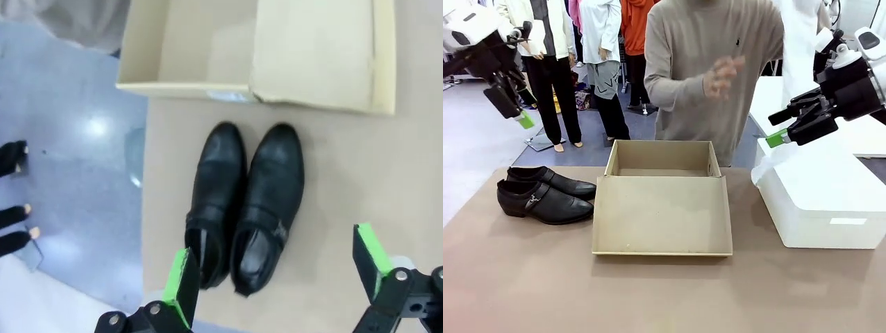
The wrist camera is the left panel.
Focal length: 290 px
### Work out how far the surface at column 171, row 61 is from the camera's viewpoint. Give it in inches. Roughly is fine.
20 in

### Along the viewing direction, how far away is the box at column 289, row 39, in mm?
356 mm

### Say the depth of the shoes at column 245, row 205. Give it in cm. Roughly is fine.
41 cm

